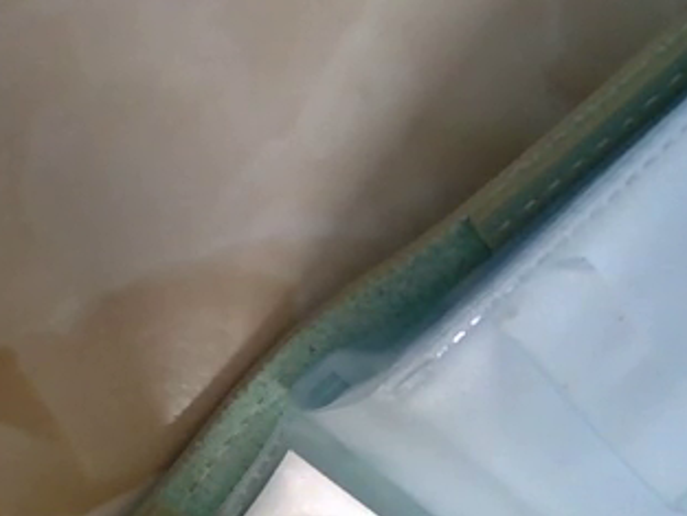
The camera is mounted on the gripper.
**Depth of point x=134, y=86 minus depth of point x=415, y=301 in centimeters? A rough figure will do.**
-2 centimeters

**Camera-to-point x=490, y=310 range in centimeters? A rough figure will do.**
10 centimeters

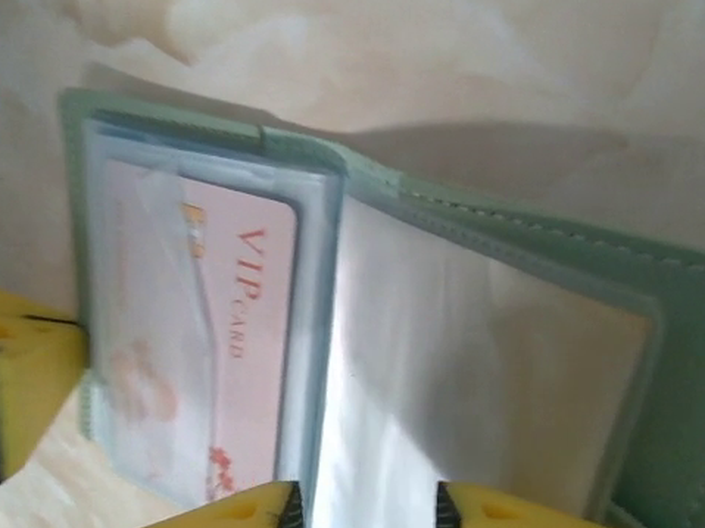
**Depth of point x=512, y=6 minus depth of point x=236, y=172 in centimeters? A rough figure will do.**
-2 centimeters

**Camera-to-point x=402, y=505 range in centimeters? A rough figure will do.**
12 centimeters

